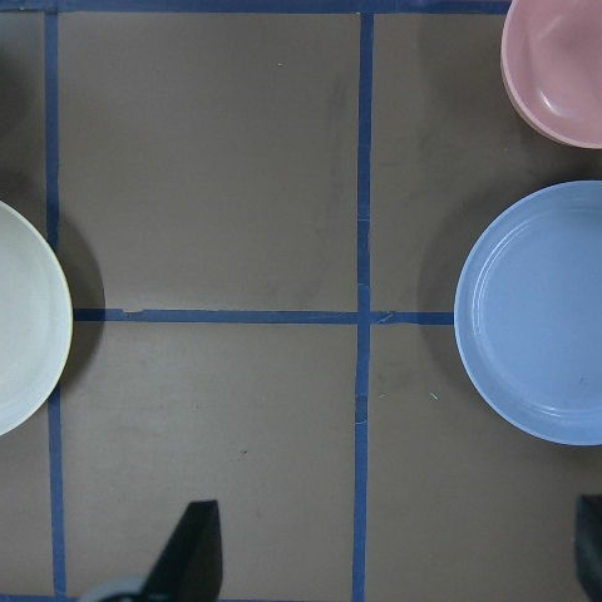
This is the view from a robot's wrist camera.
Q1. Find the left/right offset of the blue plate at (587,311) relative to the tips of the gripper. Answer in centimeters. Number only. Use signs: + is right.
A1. +17.4

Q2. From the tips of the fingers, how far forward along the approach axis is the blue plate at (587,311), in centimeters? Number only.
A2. 30.5

